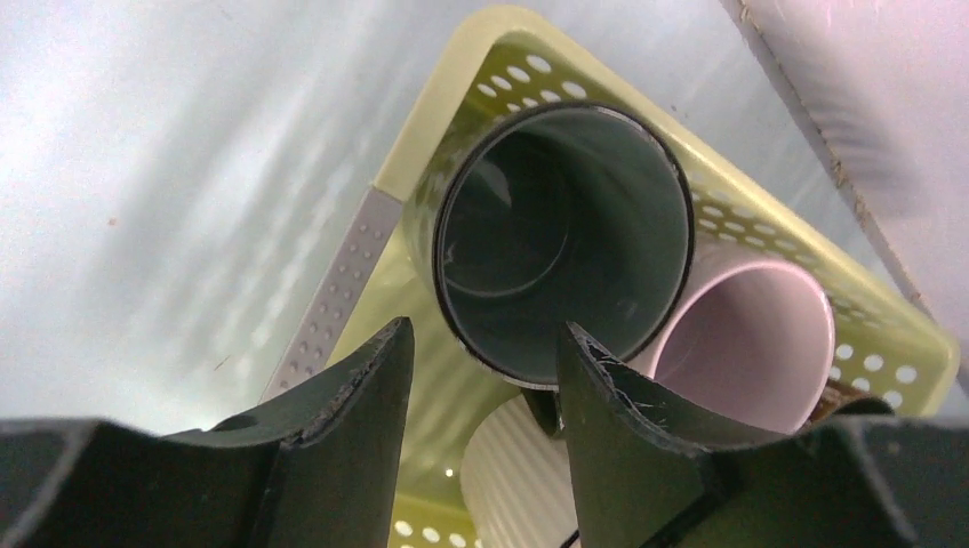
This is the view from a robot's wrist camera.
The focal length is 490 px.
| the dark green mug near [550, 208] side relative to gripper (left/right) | Right. |
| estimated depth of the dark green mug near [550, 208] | 0.236 meters. |
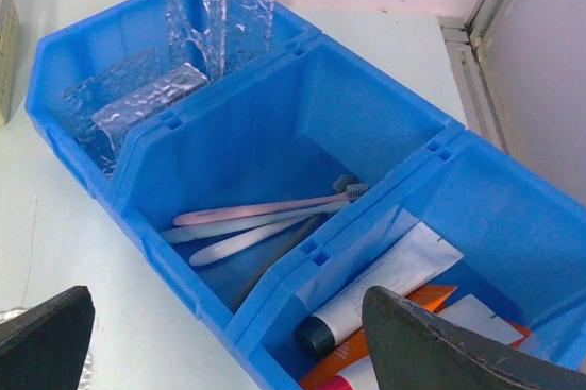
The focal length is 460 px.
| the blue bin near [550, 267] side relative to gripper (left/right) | Right. |
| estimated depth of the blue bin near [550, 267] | 0.347 meters. |
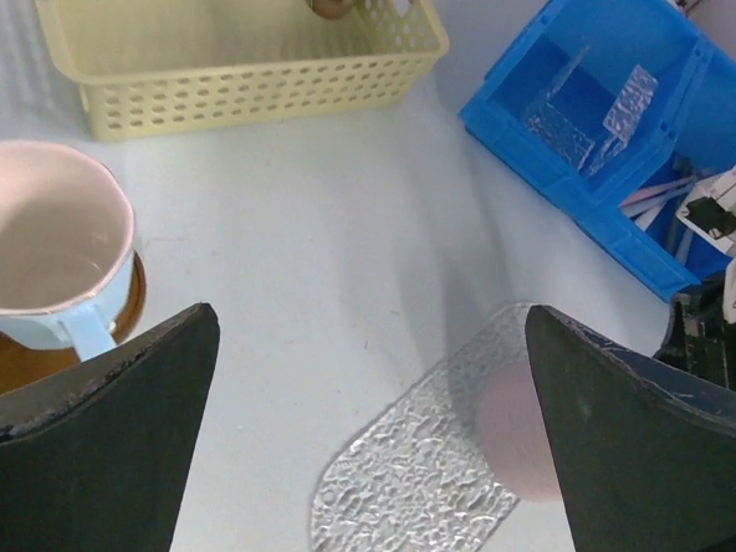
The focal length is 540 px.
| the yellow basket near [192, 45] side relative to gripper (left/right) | Left. |
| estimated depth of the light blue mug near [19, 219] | 0.277 meters. |
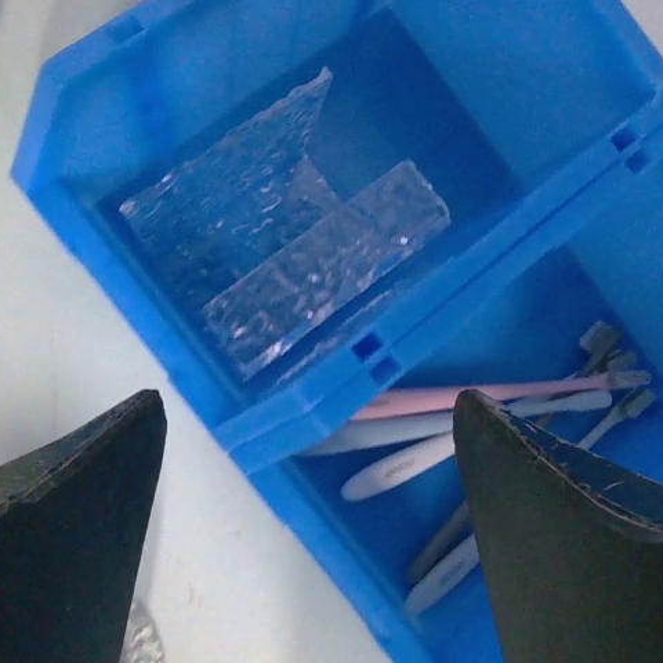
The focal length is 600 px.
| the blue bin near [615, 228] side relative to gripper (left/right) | Right. |
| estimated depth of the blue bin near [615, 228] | 0.304 meters. |
